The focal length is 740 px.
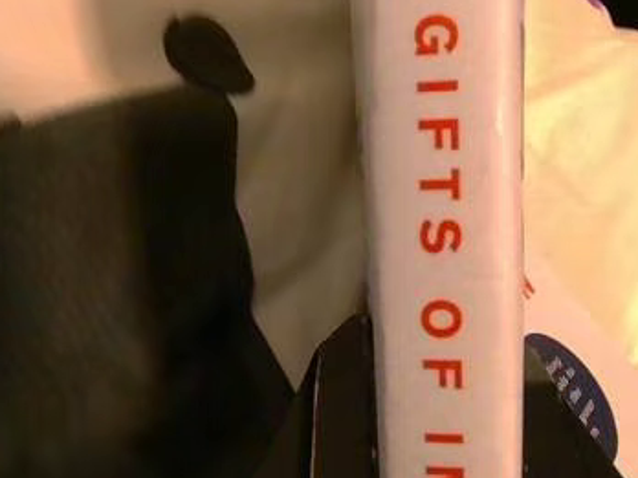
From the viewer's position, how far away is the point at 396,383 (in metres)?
0.062

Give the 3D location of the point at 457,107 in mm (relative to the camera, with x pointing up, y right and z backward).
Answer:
(11, 11, -61)

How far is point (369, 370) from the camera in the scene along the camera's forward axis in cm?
8.1

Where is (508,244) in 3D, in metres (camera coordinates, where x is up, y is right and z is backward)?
(0.000, 0.016, -0.061)

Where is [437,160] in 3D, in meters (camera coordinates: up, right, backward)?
(0.006, 0.010, -0.061)

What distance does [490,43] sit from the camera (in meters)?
0.060

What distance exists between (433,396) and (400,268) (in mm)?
11

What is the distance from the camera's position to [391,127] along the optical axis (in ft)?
0.201

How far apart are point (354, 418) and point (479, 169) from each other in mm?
30

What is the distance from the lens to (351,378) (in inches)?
3.16

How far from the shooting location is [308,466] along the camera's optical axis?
73 mm

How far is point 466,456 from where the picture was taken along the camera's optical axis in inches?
2.42

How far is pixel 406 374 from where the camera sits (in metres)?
0.062

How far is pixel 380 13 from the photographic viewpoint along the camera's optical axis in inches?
2.40
